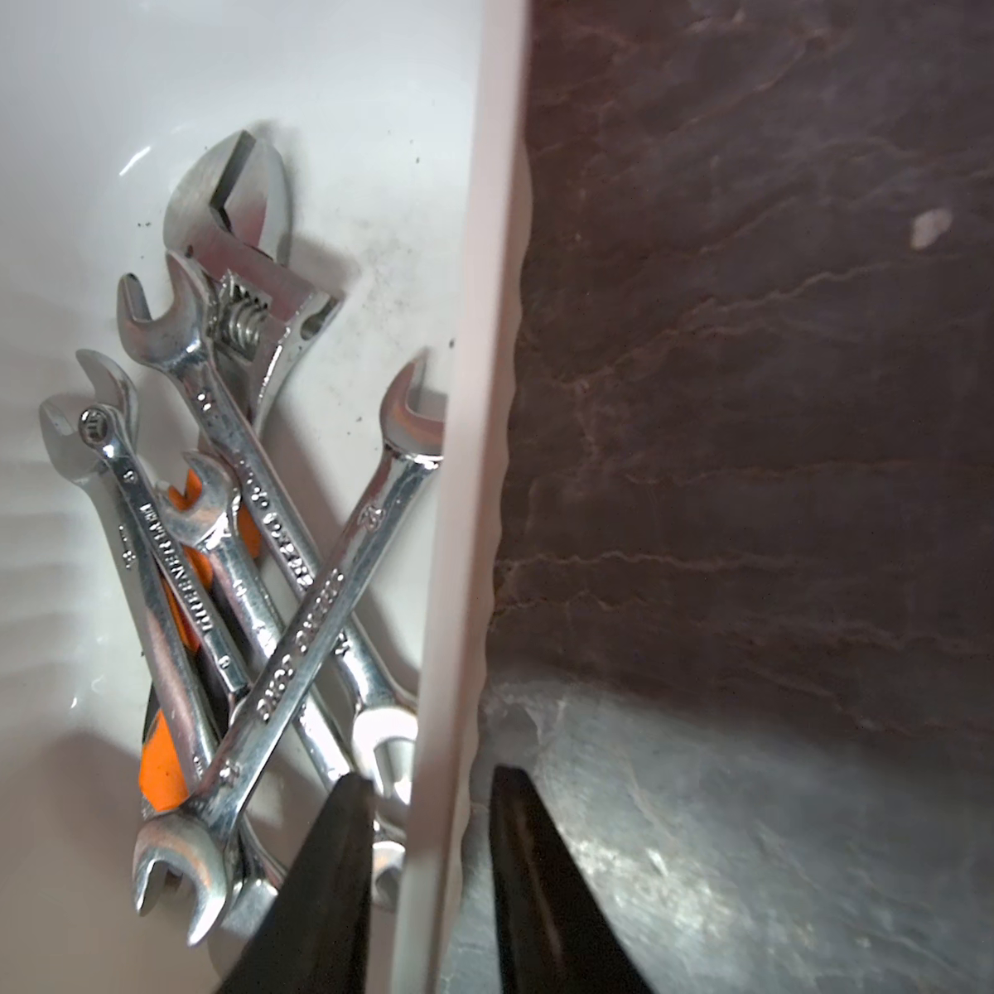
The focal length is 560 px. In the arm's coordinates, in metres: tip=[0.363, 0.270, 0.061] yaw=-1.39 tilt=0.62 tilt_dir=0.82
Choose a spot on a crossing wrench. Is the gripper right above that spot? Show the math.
Crossing wrench: pixel (319, 619)
Going straight down, the gripper lands at: (427, 808)
Error right in the picture ~ -0.043 m
Error up in the picture ~ 0.022 m
Picture right, in the arm's axes = (cos(yaw), sin(yaw)) = (cos(-1.39), sin(-1.39)) = (0.180, -0.984)
Picture up, in the arm's axes = (-sin(yaw), cos(yaw)) = (0.984, 0.180)
Move = error right * picture right + error up * picture up = -0.043 * (0.180, -0.984) + 0.022 * (0.984, 0.180) = (0.014, 0.046) m
New position = tip + move = (0.363, 0.270) + (0.014, 0.046) = (0.377, 0.316) m
Distance to move = sqrt(0.014**2 + 0.046**2) = 0.048 m
Lined up (within 0.02 m)? 0.048 >= 0.02, so no
